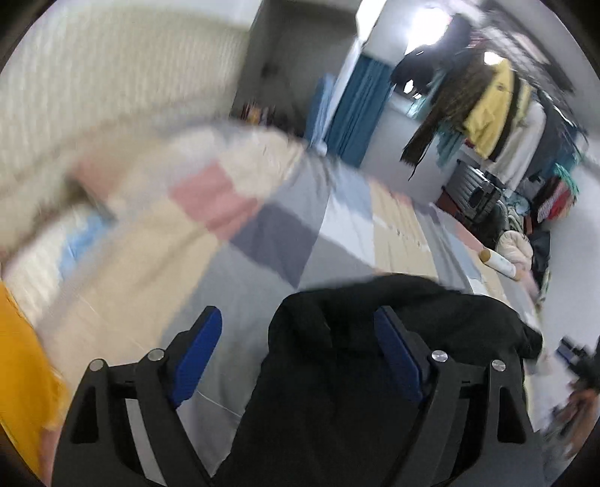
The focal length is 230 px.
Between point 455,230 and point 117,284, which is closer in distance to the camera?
point 117,284

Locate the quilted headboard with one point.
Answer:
(112,93)

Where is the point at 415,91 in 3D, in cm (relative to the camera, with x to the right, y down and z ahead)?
(98.2, -128.8, 140.2)

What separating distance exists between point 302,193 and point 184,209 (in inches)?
13.52

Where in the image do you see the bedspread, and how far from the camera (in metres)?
(262,232), 0.495 metres

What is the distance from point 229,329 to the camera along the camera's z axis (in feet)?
1.03

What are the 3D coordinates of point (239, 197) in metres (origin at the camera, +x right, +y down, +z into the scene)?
(-0.143, -0.122, 0.547)

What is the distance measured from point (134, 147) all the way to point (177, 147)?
118 mm

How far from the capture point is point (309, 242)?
0.53 m

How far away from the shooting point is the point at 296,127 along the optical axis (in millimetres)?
1298

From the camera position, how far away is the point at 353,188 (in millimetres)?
789

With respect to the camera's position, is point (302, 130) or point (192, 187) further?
point (302, 130)

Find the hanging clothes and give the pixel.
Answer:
(487,112)

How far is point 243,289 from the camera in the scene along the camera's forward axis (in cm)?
37.3

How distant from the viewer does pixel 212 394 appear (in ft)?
0.78

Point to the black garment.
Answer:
[375, 359]

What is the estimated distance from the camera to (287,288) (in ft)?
1.37

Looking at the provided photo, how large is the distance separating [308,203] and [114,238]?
1.596 ft

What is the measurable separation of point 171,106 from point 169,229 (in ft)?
1.65

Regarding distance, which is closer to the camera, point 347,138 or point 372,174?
point 347,138

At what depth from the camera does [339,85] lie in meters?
1.19
